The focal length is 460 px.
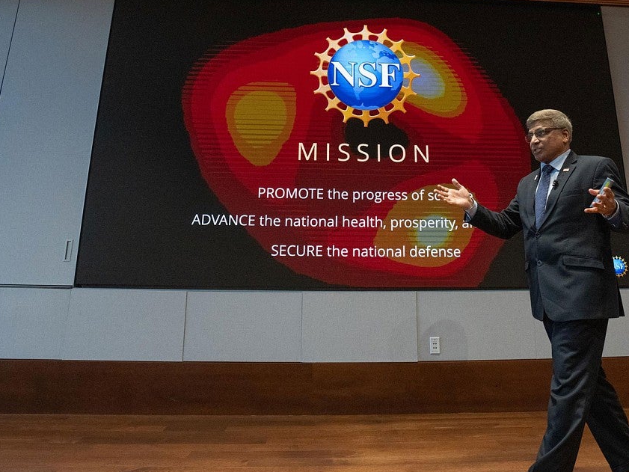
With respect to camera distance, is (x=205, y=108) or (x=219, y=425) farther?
(x=205, y=108)

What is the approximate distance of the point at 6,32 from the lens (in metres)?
3.83

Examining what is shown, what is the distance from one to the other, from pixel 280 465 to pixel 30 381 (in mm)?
2026

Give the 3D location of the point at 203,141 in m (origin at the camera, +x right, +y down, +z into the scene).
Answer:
(-0.80, -0.70, 3.52)

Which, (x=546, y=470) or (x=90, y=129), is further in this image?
(x=90, y=129)

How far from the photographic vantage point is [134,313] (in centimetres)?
326

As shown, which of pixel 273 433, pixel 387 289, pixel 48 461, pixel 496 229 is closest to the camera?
pixel 496 229

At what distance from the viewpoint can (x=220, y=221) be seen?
337 centimetres

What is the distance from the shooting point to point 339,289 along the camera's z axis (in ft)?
10.6

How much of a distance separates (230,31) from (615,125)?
3110 mm

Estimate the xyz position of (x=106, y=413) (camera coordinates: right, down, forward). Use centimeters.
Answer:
(-131, 113, 316)

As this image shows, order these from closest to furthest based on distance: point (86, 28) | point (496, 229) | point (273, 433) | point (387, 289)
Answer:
point (496, 229) → point (273, 433) → point (387, 289) → point (86, 28)

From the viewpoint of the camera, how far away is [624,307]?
313 centimetres

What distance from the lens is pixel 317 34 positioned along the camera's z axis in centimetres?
364

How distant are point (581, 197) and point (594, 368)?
1.92 ft

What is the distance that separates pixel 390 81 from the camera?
348 cm

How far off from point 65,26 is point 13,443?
9.86 feet

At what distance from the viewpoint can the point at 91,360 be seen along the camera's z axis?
320 cm

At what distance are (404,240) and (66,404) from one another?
8.09 ft

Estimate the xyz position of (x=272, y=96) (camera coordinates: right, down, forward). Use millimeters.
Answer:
(-300, -1057, 3548)

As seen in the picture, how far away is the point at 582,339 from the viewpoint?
1.45m

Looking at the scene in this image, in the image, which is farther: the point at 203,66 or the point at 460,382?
the point at 203,66

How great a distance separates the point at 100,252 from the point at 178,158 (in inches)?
32.9
